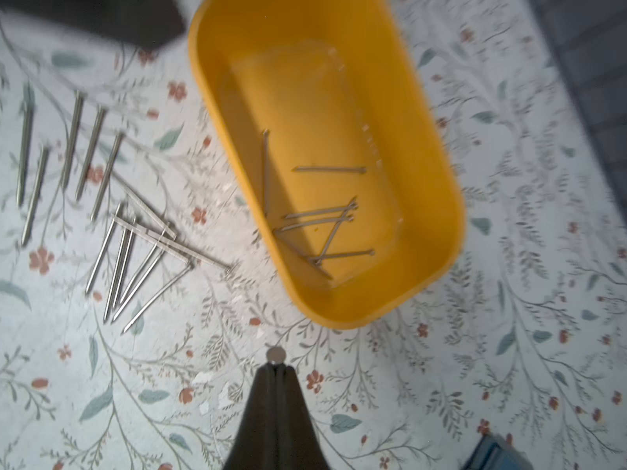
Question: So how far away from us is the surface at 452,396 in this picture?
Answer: Around 12.1 in

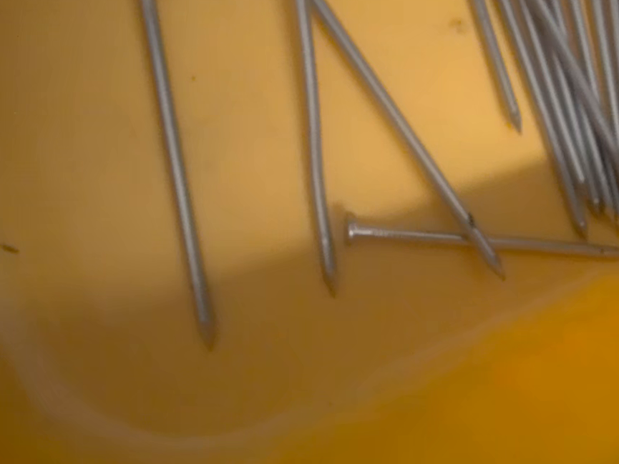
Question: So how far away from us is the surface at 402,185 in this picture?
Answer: Around 4.3 in

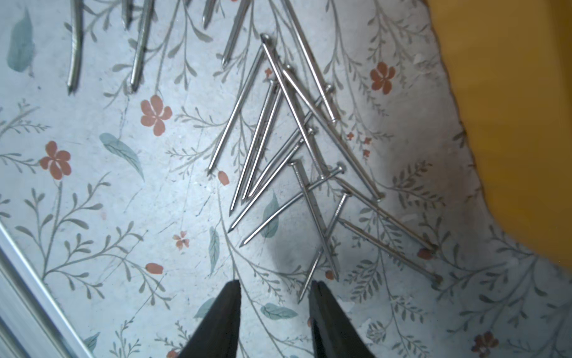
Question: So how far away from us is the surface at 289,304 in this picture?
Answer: Around 5.6 in

